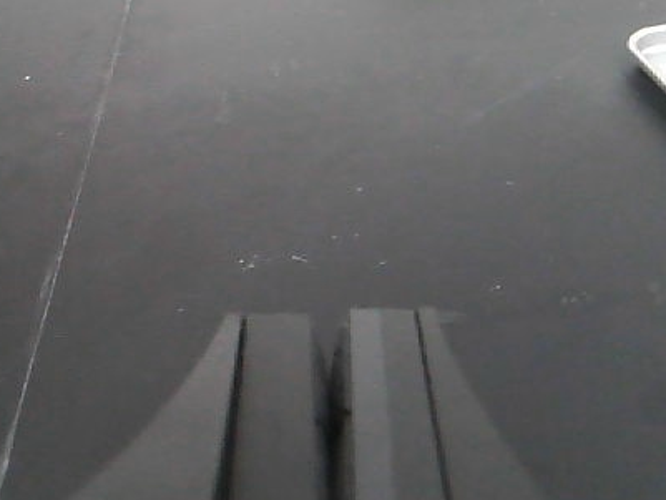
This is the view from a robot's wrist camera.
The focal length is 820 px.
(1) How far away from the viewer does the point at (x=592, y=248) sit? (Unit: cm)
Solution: 31.0 cm, roughly.
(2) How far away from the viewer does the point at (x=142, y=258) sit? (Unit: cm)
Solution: 33.9 cm, roughly.
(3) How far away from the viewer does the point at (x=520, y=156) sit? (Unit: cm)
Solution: 35.8 cm, roughly.
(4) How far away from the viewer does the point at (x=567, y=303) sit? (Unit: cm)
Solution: 29.2 cm, roughly.
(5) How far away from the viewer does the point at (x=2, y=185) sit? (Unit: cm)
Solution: 39.2 cm, roughly.
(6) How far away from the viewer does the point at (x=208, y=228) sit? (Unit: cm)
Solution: 34.8 cm, roughly.
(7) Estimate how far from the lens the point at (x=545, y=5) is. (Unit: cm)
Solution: Looks like 45.8 cm.
